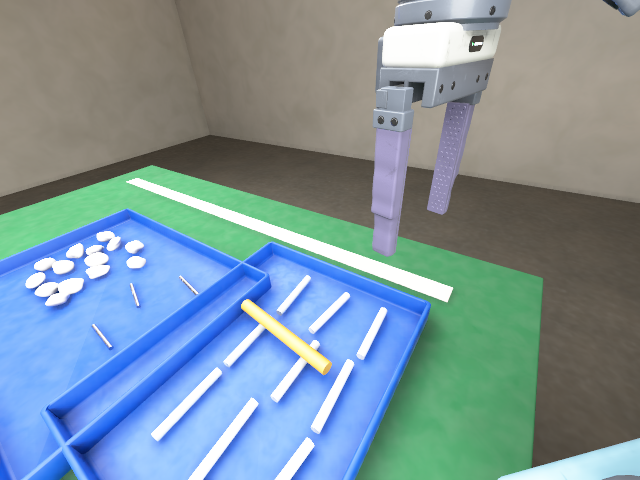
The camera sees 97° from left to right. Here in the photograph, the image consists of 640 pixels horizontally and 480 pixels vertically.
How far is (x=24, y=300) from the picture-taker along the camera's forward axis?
30.93 inches

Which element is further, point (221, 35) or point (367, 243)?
point (221, 35)

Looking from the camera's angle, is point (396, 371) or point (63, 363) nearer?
point (396, 371)

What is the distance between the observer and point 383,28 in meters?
2.891

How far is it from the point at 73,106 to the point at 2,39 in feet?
2.566

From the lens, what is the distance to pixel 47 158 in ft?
11.734

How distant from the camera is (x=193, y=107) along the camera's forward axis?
4931 millimetres

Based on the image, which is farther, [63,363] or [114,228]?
[114,228]

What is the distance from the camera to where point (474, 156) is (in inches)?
118.06

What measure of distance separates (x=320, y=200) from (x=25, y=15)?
3.864 metres

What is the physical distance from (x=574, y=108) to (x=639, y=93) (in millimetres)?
369

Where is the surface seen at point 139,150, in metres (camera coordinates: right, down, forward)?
(-2.829, -1.403, 4.420)

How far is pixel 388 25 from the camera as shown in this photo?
2.854 metres

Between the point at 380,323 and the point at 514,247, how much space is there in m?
1.891

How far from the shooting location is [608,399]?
117.2 cm

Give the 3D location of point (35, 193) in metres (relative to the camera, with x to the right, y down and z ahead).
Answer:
(-3.398, -0.555, 3.368)

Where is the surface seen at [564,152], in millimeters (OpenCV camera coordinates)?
(2228, -797, 2570)

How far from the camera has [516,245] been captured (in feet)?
6.747

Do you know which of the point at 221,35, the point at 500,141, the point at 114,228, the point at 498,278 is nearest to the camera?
the point at 498,278

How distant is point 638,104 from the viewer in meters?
2.183

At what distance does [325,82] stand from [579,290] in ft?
10.767

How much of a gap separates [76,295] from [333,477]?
32.21 inches

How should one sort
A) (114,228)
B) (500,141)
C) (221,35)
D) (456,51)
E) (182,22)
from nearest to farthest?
(456,51) < (114,228) < (500,141) < (221,35) < (182,22)
